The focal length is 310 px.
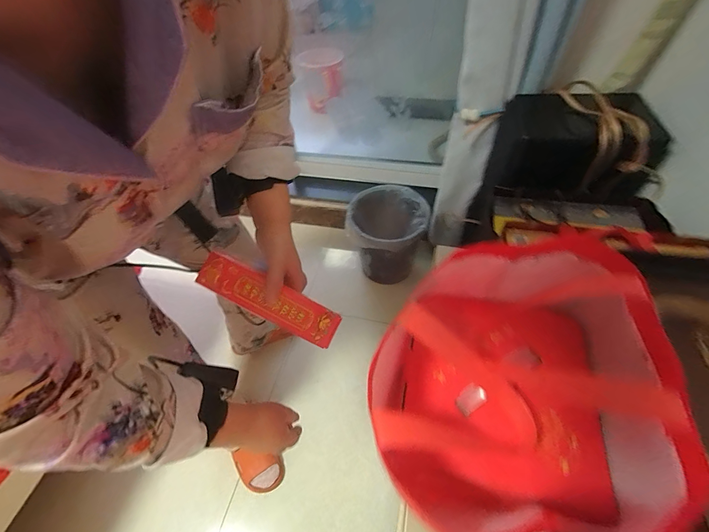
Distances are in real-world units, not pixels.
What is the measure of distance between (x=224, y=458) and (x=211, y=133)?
86.4 cm

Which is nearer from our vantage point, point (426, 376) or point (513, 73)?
point (426, 376)

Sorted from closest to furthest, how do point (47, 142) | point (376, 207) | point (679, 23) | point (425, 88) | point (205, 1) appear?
point (47, 142)
point (205, 1)
point (679, 23)
point (376, 207)
point (425, 88)

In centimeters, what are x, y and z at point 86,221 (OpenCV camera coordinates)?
(-18.7, -3.1, 21.9)

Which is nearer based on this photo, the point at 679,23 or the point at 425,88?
the point at 679,23

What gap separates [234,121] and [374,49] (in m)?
1.522

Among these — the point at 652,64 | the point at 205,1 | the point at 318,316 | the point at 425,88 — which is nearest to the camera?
the point at 205,1

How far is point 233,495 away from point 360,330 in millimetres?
554

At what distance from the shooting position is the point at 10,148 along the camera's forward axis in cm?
15.8

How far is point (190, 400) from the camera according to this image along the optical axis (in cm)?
34.2

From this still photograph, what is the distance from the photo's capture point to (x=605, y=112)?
0.603m

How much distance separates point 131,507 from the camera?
0.806 metres

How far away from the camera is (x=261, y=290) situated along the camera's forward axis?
0.423 metres

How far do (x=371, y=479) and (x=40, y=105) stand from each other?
932mm

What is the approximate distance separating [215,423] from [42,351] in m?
0.194

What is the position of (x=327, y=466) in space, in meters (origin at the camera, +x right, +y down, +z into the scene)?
(-0.073, 0.532, 0.834)

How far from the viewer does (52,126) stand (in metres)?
0.167

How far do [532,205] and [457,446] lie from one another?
494 millimetres

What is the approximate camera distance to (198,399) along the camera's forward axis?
13.72 inches

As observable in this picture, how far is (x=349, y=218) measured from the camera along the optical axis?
3.325 ft

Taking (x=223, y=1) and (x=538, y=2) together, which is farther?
(x=538, y=2)

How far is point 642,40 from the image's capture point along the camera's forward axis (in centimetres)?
73.4

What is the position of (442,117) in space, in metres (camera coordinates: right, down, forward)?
(0.383, -0.647, 1.372)
